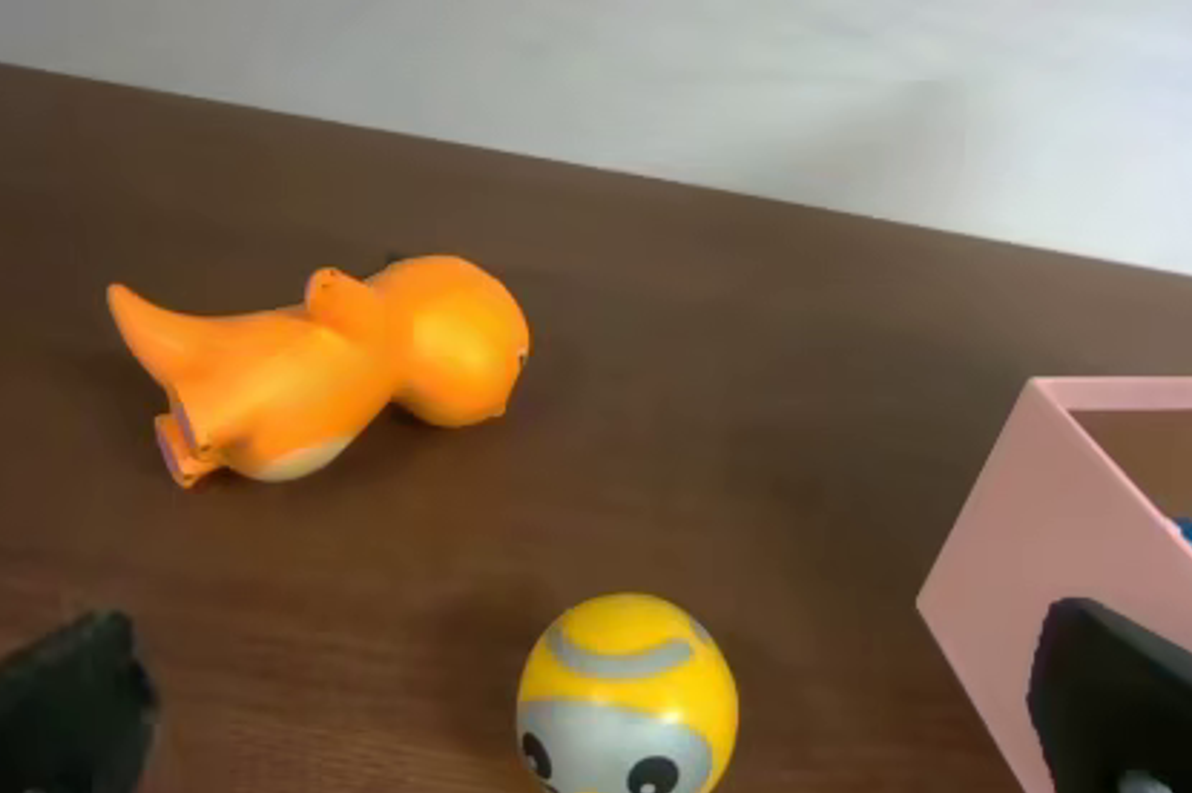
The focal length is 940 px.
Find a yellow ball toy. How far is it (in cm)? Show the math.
Location: (627, 708)
Edge pixels: (518, 712), (736, 712)
Apparent span = 736 − 518 = 218 px
Physical span ≈ 5.7 cm
Distance from the camera = focal length × physical span / apparent span = 940 × 5.7 / 218 = 24.6 cm
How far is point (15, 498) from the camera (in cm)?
31.1
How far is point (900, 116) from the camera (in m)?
0.597
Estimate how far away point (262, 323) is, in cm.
32.0
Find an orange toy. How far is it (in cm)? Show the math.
Location: (282, 377)
Edge pixels: (160, 386), (527, 352)
Apparent span = √((527 − 160)² + (386 − 352)²) = 369 px
Physical span ≈ 13.0 cm
Distance from the camera = focal length × physical span / apparent span = 940 × 13.0 / 369 = 33.1 cm
